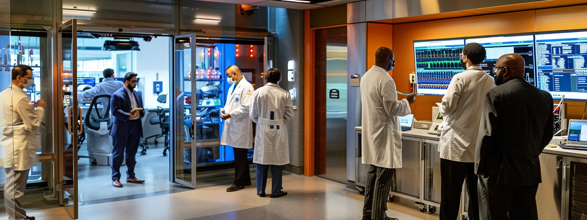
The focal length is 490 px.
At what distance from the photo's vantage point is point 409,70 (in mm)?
6055

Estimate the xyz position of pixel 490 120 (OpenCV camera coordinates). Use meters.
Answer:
(1.34, 0.07, 3.35)

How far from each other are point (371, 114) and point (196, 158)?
2.62 metres

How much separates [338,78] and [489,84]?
2.65 meters

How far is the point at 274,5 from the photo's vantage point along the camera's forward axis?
6.44m

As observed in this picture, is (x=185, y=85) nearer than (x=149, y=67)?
Yes

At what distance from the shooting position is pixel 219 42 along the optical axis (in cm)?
682

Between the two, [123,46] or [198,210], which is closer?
[198,210]

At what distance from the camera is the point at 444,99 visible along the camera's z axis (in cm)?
404

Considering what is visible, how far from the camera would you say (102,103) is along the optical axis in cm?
849

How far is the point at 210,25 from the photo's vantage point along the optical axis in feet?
22.0

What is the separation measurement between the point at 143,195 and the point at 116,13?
2.21 metres

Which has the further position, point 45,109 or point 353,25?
point 353,25

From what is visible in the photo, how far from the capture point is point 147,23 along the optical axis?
243 inches

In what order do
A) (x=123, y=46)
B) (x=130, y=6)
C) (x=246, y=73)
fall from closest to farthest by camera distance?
(x=130, y=6) < (x=246, y=73) < (x=123, y=46)

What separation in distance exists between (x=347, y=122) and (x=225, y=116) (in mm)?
1543

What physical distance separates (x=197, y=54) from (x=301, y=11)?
155 cm

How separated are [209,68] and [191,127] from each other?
1106mm

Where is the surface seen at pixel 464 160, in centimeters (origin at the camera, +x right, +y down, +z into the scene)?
(136, 40, 395)

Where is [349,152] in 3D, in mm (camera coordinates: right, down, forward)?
(704, 542, 6262)

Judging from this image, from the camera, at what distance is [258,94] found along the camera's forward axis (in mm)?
5617

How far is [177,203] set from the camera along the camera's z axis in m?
5.47

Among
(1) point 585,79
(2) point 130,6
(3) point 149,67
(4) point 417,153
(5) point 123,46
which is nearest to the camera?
(1) point 585,79
